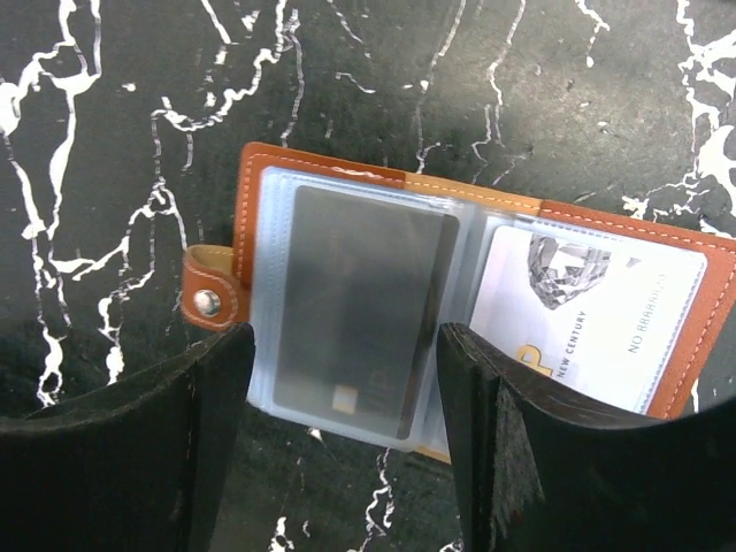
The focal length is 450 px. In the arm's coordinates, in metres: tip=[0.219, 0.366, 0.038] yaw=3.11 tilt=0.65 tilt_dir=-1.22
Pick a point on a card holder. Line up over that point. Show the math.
Card holder: pixel (351, 258)
Where the gripper would land: (351, 322)
Gap right in the image ≈ 0.000 m
Gap up in the image ≈ 0.023 m
Image right, in the arm's axes = (cos(yaw), sin(yaw)) = (cos(3.11), sin(3.11)) = (-1.000, 0.032)
Image up, in the arm's axes = (-sin(yaw), cos(yaw)) = (-0.032, -1.000)
Move = gap right × image right + gap up × image up = 0.000 × (-1.000, 0.032) + 0.023 × (-0.032, -1.000) = (-0.001, -0.023) m
New position = tip + move = (0.219, 0.366) + (-0.001, -0.023) = (0.218, 0.343) m
Distance to move = √((-0.001)² + (-0.023)²) = 0.023 m
Already lined up (within 0.02 m)? 0.023 ≥ 0.02, so no
